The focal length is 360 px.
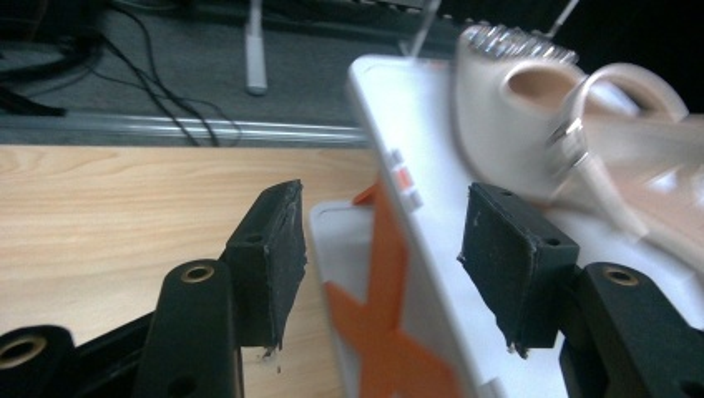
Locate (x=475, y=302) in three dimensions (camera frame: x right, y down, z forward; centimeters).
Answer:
(4.8, 4.0, 13.9)

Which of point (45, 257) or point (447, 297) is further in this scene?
point (45, 257)

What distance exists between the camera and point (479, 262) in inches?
3.63

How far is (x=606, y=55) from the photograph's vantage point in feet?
3.12

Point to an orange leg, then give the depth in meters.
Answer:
(374, 324), 0.217 meters

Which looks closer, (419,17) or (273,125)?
(273,125)

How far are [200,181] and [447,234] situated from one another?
270 millimetres

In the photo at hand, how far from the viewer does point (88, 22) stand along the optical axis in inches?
53.04

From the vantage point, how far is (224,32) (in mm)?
1519

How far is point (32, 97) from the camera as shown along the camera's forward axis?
1.08m

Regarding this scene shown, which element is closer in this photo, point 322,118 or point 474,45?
point 474,45

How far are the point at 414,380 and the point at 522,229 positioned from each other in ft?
0.44

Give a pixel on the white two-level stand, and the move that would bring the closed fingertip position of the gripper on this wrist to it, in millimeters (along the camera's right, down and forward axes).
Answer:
(415, 249), offset (17, 14, 40)

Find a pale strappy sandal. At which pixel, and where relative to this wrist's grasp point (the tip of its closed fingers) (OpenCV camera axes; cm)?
(583, 140), offset (7.7, -3.0, 2.1)

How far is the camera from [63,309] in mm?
255

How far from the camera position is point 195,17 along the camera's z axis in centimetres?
152.9

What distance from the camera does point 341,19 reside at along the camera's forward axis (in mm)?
1663

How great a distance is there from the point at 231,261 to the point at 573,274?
0.07 meters

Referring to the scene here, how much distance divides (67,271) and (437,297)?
281 mm

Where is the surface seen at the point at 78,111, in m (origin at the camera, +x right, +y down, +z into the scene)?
(-0.844, -0.271, 1.104)
